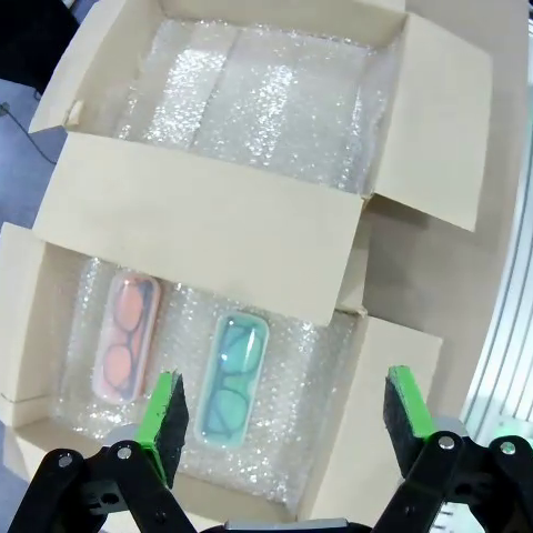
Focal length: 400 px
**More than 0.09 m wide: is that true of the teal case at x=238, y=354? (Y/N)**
N

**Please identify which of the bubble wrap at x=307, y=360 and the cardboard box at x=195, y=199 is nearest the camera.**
the cardboard box

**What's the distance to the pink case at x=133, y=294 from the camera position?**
0.488 m

